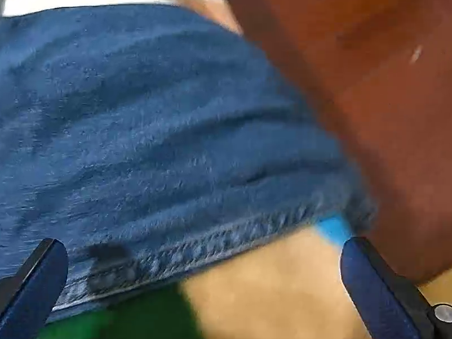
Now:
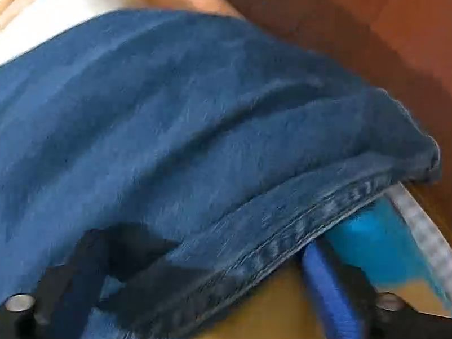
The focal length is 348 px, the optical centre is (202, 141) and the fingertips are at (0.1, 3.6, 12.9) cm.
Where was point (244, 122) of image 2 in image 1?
[255, 122]
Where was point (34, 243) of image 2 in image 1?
[59, 164]
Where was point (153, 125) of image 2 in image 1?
[191, 101]
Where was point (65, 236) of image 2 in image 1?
[92, 165]
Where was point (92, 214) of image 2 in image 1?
[124, 153]
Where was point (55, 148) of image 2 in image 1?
[106, 91]
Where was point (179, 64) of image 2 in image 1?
[222, 64]
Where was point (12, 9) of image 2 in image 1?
out of view
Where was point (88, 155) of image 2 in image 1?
[133, 106]
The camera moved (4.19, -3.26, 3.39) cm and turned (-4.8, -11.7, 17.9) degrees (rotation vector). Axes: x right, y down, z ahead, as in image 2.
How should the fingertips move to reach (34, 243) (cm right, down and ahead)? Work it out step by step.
In image 1: (59, 164)
Lens distortion: too large to triangulate
Depth by eye ~ 11.5 cm
Right of the camera ~ -6.3 cm
Down from the camera ~ 3.8 cm
From the fingertips = (right, down, depth) - fingertips = (-6.3, 3.8, 11.5) - (0.1, 3.6, 12.9) = (-6.4, 0.2, -1.4) cm
Between the fingers? no
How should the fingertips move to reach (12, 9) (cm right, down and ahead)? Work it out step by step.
In image 1: out of view, so can't triangulate
Depth by eye ~ 21.8 cm
Right of the camera ~ -14.2 cm
Down from the camera ~ -9.9 cm
From the fingertips = (right, down, depth) - fingertips = (-14.2, -9.9, 21.8) - (0.1, 3.6, 12.9) = (-14.3, -13.5, 8.9) cm
Between the fingers? no
